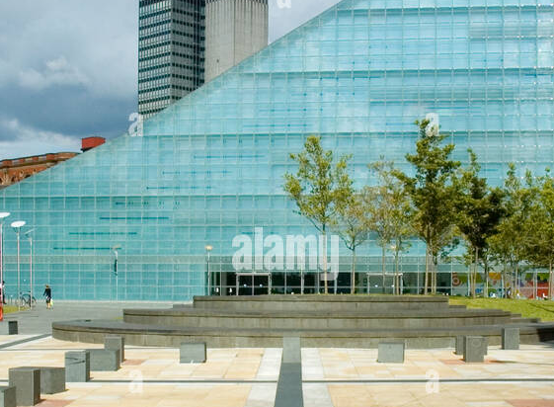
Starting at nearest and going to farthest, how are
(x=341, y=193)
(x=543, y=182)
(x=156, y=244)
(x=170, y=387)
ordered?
(x=170, y=387)
(x=341, y=193)
(x=543, y=182)
(x=156, y=244)

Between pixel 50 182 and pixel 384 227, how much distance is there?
33488mm

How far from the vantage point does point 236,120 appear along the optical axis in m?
75.3

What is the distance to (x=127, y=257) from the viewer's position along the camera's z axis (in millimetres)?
75756

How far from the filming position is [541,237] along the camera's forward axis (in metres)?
54.3

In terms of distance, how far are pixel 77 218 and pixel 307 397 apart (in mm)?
63285

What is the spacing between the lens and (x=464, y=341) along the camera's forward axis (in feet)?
75.6

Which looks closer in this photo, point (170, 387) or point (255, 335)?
point (170, 387)

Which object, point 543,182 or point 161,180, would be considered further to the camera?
point 161,180

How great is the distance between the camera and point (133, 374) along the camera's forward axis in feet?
64.5

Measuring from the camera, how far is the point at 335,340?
27438 mm

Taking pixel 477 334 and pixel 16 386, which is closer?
pixel 16 386

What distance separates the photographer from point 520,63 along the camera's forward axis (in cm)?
7497

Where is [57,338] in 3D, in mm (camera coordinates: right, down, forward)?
(-7696, 4730, 32034)

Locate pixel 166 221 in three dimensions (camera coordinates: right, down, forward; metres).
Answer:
(-9.04, 1.54, 75.53)

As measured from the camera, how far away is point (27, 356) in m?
25.2

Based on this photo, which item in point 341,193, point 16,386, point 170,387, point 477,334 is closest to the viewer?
point 16,386

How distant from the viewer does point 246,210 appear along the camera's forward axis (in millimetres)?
74435

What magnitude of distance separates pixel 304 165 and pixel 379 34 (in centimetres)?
2769

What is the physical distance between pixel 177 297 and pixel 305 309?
4528 centimetres

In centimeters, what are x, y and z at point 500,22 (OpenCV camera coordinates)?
(1792, -1442, 7553)

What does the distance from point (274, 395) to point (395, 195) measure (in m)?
37.3

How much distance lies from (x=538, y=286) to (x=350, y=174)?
694 inches
